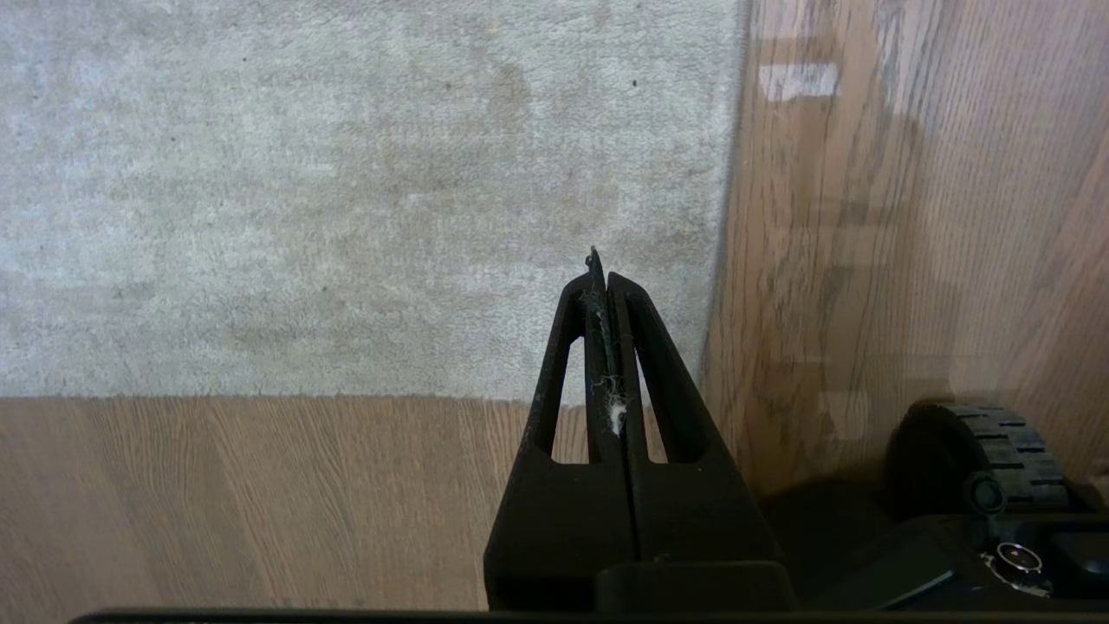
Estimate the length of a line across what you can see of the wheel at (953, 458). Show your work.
Physical size ~ 13.5 cm
Edges: (885, 461), (1050, 454)
Size in the image = sqrt((1050 - 885)**2 + (461 - 454)**2) = 165 px
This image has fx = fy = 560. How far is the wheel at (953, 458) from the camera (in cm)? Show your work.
Depth = focal length * physical size / size in the image = 560 * 13.5 / 165 = 45.8 cm
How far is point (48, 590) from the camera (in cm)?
67.4
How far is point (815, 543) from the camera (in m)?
0.474
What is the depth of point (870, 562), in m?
0.358
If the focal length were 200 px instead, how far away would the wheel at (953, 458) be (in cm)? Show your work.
Depth = focal length * physical size / size in the image = 200 * 13.5 / 165 = 16.4 cm
